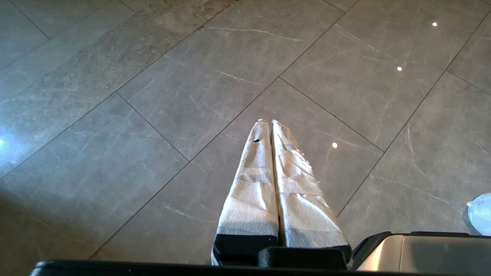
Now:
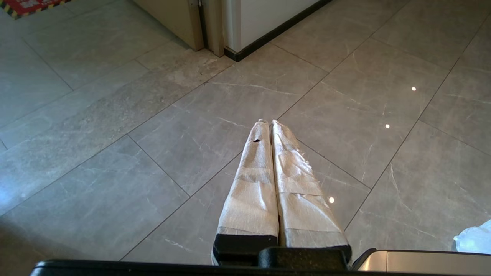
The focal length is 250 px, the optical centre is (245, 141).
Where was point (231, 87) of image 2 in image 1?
[231, 33]
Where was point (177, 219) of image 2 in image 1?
[177, 185]
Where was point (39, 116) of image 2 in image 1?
[15, 71]
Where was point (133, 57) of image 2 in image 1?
out of view
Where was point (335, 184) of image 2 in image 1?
[345, 147]
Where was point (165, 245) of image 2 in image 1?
[166, 213]
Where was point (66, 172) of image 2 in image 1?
[55, 136]
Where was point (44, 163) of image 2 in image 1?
[30, 126]
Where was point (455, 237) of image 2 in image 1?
[468, 203]
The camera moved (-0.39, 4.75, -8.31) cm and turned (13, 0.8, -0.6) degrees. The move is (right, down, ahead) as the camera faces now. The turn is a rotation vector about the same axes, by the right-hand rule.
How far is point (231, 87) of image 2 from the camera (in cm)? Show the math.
Match in image 1: (231, 33)
Lens distortion: small
Corrected for the turn = (231, 33) rotated by (-13, -0.8, 0.6) degrees = (229, 95)
Disparity in y = 95 - 87 = 8 px, too small to triangulate
Depth by eye: about 109.0 cm
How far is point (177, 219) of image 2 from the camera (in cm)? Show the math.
Match in image 1: (177, 185)
Lens distortion: small
Corrected for the turn = (177, 185) rotated by (-13, -0.8, 0.6) degrees = (168, 247)
Disparity in y = 247 - 219 = 28 px
Pixels from centre = 247 - 141 = 106 px
Depth = (focal length * move down - pixels from centre * move ahead) / disparity = (250 * 4.75 - 106 * (-8.31)) / 28 = (1187.5 - (-880.86)) / 28 = 2068.36 / 28 = 73.9 cm
